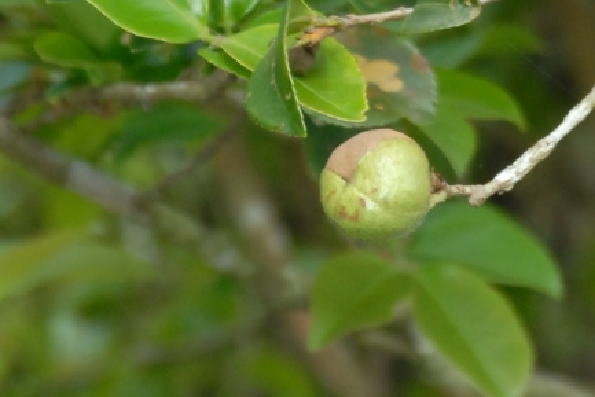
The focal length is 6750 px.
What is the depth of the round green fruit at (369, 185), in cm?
131.9
